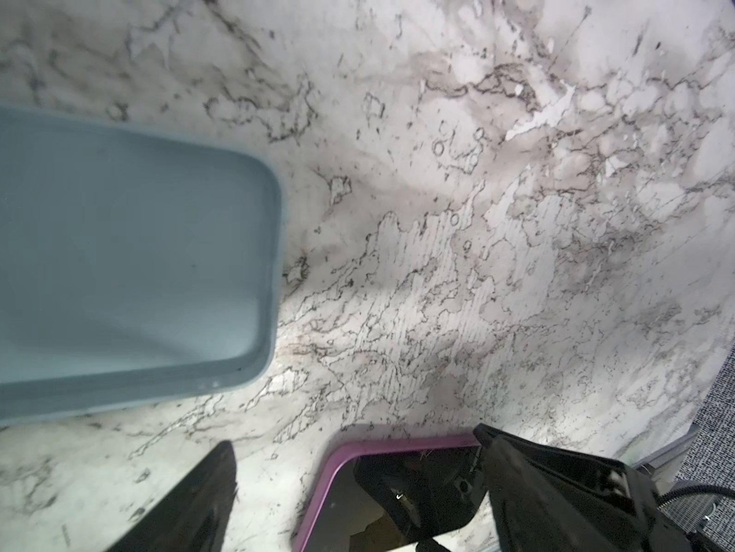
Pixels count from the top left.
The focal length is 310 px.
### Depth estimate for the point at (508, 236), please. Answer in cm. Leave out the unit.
16.4

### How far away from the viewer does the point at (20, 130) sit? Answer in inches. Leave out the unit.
2.8

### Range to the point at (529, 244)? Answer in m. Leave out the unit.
0.175

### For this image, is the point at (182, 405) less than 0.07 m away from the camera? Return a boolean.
false

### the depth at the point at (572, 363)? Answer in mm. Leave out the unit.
244

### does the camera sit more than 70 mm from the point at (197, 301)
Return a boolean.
true

